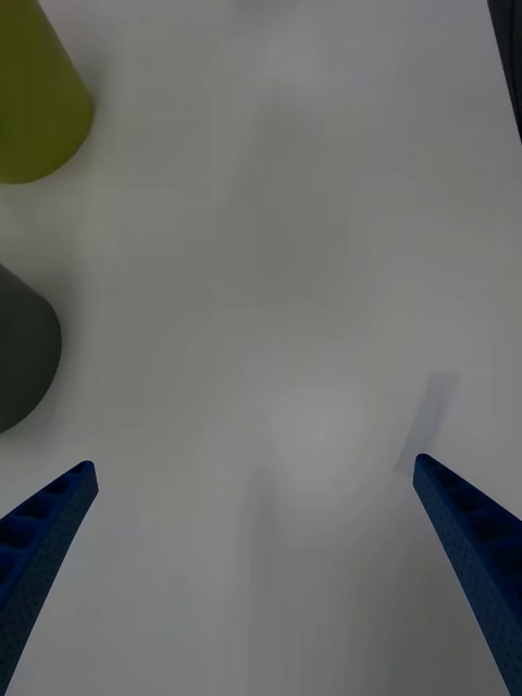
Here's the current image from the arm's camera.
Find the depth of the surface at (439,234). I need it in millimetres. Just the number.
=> 373
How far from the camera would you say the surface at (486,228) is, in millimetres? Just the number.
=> 364
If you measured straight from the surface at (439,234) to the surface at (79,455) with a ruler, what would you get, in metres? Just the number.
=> 0.373
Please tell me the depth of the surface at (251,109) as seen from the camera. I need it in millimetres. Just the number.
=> 457
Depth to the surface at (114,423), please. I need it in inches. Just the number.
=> 15.0
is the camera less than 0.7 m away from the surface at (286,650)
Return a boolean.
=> true
